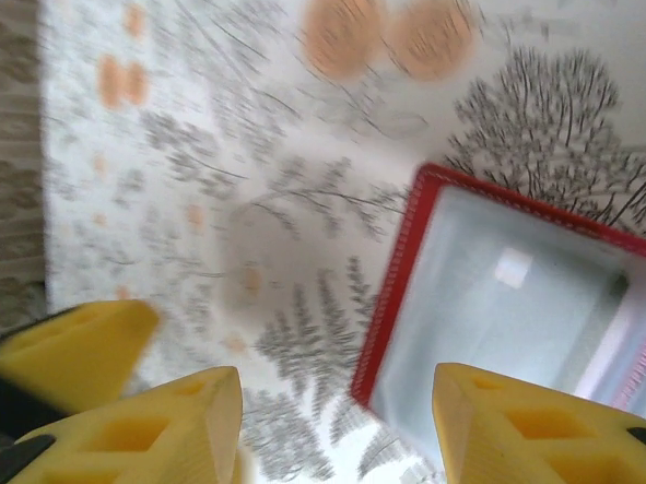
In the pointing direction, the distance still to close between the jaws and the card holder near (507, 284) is 4 centimeters.
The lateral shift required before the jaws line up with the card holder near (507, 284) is 5 centimeters right.
